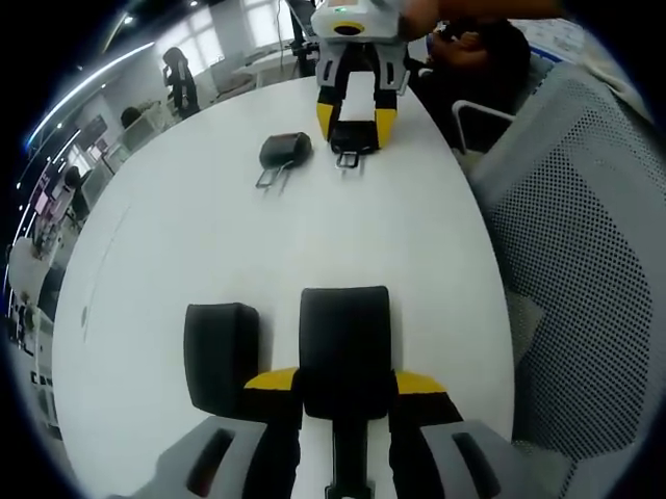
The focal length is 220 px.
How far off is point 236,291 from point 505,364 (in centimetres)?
20.9

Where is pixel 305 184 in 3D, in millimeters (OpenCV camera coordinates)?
(-38, -80, 207)

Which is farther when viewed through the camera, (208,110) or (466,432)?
(208,110)

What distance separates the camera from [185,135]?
0.368 m

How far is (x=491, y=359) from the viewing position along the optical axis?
0.119 m

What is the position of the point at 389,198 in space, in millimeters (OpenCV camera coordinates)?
(41, -60, 190)

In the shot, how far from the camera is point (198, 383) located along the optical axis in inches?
3.99

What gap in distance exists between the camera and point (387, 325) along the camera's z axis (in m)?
0.107

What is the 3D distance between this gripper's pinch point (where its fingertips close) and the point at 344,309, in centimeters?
3.7

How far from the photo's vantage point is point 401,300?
14.6cm

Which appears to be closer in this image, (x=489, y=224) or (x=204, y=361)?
(x=204, y=361)

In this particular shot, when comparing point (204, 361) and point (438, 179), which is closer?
point (204, 361)

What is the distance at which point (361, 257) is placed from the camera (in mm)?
164

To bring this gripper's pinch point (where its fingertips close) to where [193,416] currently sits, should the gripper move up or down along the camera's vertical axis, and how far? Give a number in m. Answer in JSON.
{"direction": "down", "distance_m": 0.060}

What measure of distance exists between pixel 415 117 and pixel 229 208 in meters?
0.287

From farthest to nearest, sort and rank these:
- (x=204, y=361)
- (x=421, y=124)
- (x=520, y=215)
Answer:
(x=421, y=124), (x=520, y=215), (x=204, y=361)

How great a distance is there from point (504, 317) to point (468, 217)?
9.3 centimetres

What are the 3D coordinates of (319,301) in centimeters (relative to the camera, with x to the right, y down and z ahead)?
(-1.2, 1.9, 11.4)

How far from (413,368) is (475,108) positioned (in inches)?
31.55

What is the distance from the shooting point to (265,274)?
6.44 inches

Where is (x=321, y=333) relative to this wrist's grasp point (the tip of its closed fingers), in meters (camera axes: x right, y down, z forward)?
(-0.015, -0.025, -0.009)

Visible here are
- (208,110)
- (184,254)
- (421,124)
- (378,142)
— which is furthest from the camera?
(208,110)

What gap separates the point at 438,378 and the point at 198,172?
1.216 ft

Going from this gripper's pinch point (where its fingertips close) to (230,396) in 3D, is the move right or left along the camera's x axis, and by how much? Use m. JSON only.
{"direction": "left", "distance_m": 0.069}

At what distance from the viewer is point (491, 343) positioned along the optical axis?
124mm

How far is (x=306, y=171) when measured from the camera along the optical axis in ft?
0.713

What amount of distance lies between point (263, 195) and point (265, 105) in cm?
31.0
